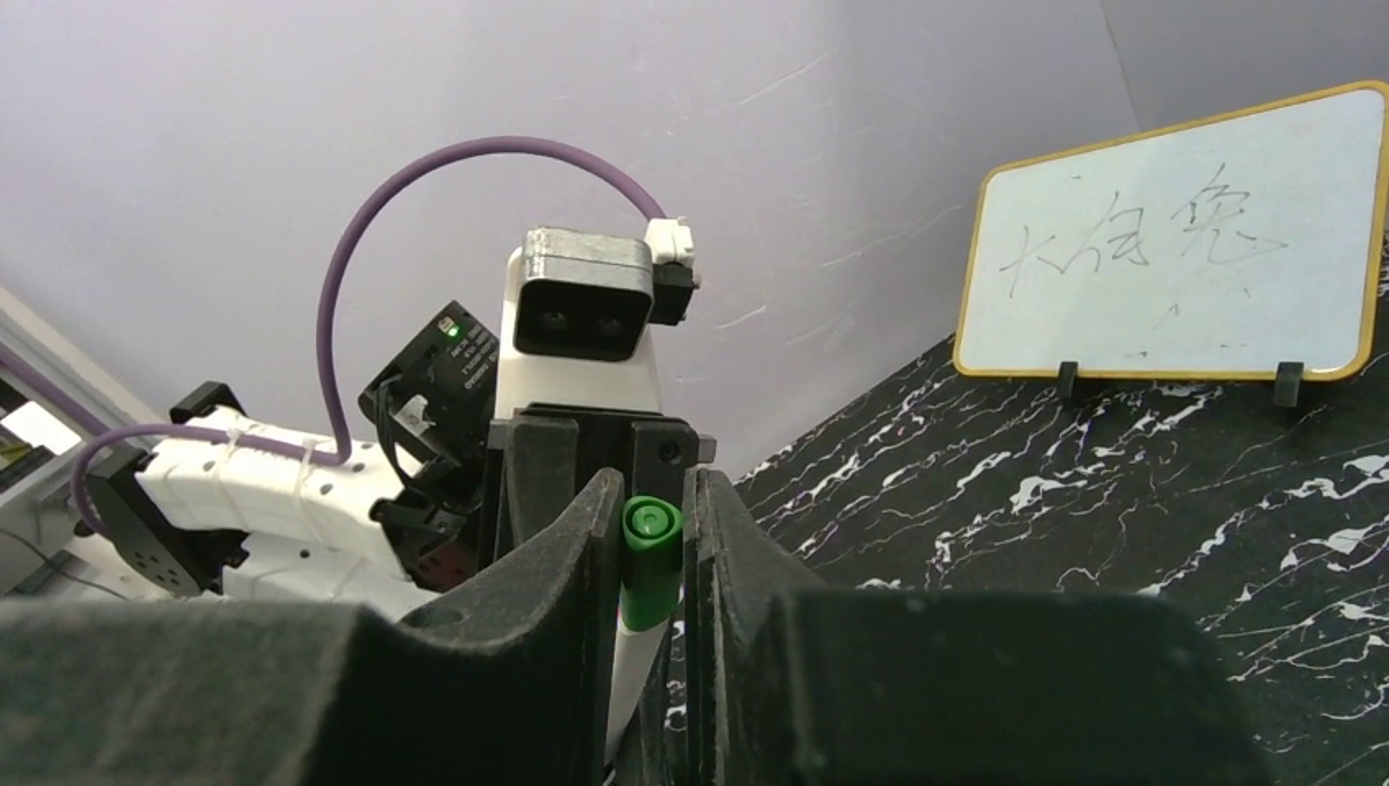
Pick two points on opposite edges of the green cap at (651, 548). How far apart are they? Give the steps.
True size ≈ 2.5 cm
Endpoints: (650, 626), (653, 497)
Size in the image = √((653 − 650)² + (626 − 497)²) = 129 px
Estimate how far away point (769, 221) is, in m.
0.73
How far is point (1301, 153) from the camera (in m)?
0.50
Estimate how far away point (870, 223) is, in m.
0.75
